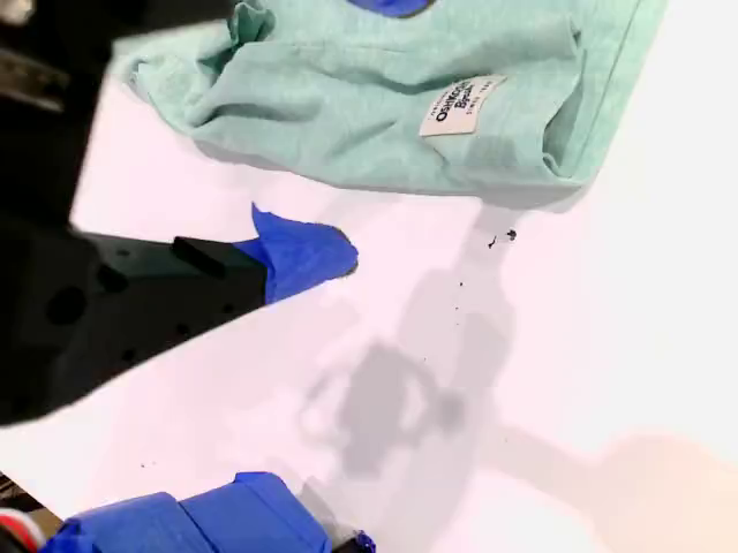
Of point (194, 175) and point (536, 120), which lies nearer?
point (536, 120)

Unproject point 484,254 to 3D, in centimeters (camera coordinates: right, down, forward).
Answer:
(4.0, -1.0, 16.1)

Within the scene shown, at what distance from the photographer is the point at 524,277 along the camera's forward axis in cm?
15.3

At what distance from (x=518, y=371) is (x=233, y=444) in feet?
0.480

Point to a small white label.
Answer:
(461, 104)

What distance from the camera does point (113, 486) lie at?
0.276 meters

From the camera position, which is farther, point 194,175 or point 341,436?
point 194,175

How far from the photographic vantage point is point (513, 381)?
150mm

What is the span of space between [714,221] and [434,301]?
0.088 metres

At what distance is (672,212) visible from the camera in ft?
0.430

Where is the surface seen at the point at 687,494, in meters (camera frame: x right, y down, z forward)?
(0.085, 0.057, 0.121)

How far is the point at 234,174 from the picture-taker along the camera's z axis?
24.1 cm

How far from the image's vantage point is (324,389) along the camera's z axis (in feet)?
0.639

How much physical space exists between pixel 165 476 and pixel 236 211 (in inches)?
5.99

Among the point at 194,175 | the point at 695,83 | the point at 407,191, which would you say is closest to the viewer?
the point at 695,83

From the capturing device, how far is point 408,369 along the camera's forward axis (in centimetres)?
17.3

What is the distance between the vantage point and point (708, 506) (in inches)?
4.65

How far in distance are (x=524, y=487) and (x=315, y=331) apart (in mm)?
103
